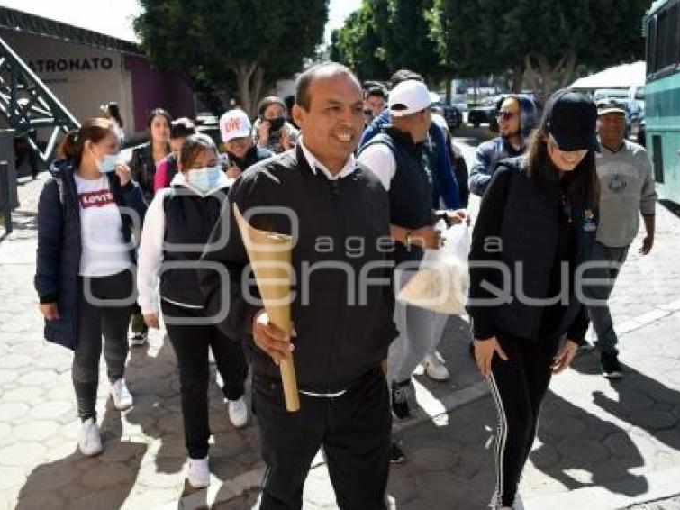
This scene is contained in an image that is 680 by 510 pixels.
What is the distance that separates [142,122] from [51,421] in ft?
92.4

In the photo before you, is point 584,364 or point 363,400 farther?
point 584,364

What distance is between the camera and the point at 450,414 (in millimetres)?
4537

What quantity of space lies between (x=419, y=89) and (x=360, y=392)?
1989 mm

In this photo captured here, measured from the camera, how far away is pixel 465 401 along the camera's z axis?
471 cm

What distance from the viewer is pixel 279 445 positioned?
2476mm

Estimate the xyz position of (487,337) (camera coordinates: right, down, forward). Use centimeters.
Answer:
(63, 35, 299)

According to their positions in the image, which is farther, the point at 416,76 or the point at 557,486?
the point at 416,76

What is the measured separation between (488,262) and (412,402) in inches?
77.5

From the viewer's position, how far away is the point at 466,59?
31.4 m

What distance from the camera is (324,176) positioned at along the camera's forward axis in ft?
7.85

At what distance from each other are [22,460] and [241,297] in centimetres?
251

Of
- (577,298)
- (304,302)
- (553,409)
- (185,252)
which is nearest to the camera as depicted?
(304,302)

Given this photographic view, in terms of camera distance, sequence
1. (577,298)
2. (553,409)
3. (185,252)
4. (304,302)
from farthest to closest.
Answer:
1. (553,409)
2. (185,252)
3. (577,298)
4. (304,302)

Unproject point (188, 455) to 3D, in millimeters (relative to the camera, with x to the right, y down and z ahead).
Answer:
(-841, 1113, 3915)

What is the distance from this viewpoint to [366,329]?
2491mm

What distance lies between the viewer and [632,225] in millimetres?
4827

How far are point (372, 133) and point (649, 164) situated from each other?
6.46 ft

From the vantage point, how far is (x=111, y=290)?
419 centimetres

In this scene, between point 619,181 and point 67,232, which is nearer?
point 67,232

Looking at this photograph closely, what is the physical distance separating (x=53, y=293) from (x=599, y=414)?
11.1 feet

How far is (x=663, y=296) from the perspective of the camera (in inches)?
271

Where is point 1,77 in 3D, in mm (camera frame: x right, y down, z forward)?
(-7766, -4059, 16147)
